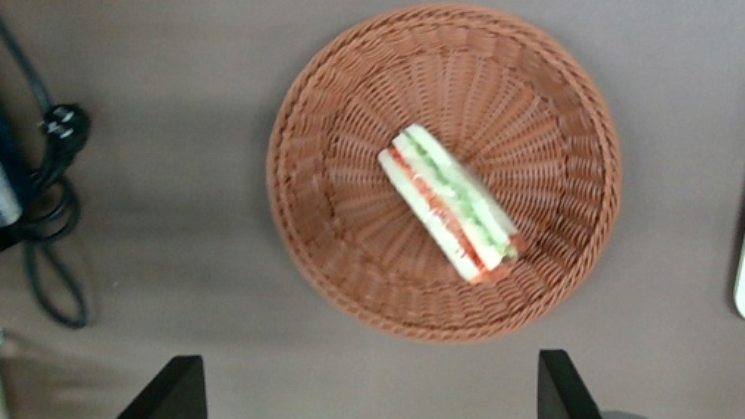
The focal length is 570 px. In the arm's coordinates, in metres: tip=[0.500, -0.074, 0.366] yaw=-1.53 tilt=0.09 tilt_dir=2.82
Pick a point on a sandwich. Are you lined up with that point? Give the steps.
Sandwich: at (448, 200)
Spot straight below the gripper: (440, 132)
Gap right in the picture ≈ 0.008 m
Gap up in the picture ≈ -0.039 m
Picture right, in the arm's axes = (cos(yaw), sin(yaw)) = (cos(-1.53), sin(-1.53)) = (0.041, -0.999)
Picture up, in the arm's axes = (-sin(yaw), cos(yaw)) = (0.999, 0.041)
Move = gap right × picture right + gap up × picture up = 0.008 × (0.041, -0.999) + (-0.039) × (0.999, 0.041) = (-0.039, -0.010) m
Goal = tip + move = (0.500, -0.074) + (-0.039, -0.010) = (0.461, -0.084) m
Length of the move = √((-0.039)² + (-0.010)²) = 0.040 m
Lined up (within 0.02 m)? 0.040 ≥ 0.02, so no
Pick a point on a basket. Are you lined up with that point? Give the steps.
Basket: at (324, 237)
Spot straight below the gripper: (440, 132)
Gap right in the picture ≈ -0.107 m
Gap up in the picture ≈ -0.093 m
Picture right, in the arm's axes = (cos(yaw), sin(yaw)) = (cos(-1.53), sin(-1.53)) = (0.041, -0.999)
Picture up, in the arm's axes = (-sin(yaw), cos(yaw)) = (0.999, 0.041)
Move = gap right × picture right + gap up × picture up = -0.107 × (0.041, -0.999) + (-0.093) × (0.999, 0.041) = (-0.097, 0.103) m
Goal = tip + move = (0.500, -0.074) + (-0.097, 0.103) = (0.403, 0.029) m
Length of the move = √((-0.097)² + 0.103²) = 0.141 m
Lined up (within 0.02 m)? 0.141 ≥ 0.02, so no
